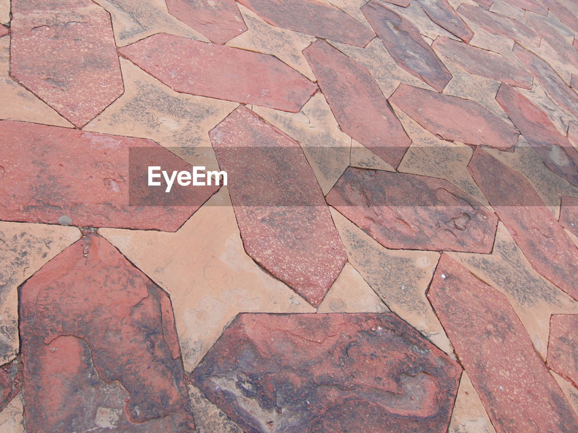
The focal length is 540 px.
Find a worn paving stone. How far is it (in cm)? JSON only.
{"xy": [221, 71], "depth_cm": 73.7}
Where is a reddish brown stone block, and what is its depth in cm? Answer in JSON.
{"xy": [62, 176], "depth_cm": 54.5}
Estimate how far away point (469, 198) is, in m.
0.743
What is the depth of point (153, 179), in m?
0.581
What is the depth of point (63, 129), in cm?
58.2
